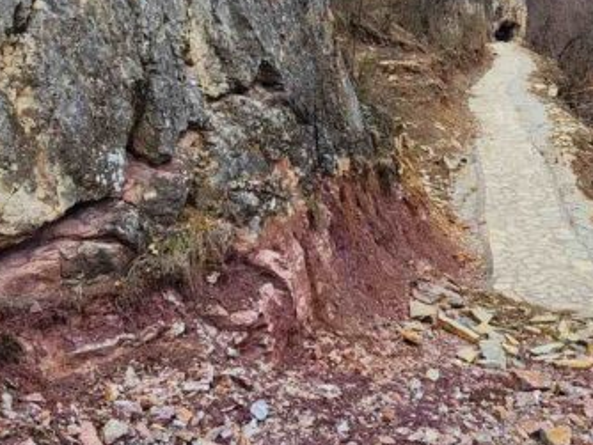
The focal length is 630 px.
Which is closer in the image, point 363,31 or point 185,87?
point 185,87

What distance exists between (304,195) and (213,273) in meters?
1.65

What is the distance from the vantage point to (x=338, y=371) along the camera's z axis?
527 centimetres

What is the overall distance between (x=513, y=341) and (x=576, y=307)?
156 cm

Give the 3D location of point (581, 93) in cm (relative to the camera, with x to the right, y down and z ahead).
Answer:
(931, -422, 1953)

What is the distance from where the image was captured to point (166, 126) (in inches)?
214

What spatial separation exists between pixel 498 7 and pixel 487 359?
35.9 m

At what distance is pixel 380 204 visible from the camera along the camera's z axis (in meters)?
8.42

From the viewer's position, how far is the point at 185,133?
5638 millimetres

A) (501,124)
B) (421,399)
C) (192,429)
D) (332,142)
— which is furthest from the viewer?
(501,124)

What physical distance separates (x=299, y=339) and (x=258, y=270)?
67 cm

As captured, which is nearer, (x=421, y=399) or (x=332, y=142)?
(x=421, y=399)

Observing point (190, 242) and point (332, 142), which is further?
point (332, 142)

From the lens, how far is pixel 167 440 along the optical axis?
4.11m

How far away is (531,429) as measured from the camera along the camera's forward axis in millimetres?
4793

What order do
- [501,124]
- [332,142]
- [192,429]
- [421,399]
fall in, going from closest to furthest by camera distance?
[192,429] < [421,399] < [332,142] < [501,124]

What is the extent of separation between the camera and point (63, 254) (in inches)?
182

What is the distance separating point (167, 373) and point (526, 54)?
30539 mm

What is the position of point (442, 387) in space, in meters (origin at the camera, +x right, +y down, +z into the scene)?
(1.21, 1.29, 5.32)

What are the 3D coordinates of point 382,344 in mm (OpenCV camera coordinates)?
(808, 1071, 5970)

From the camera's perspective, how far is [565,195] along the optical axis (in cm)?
1177

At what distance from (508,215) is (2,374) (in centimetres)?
884

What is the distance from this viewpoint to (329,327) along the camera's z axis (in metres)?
5.86
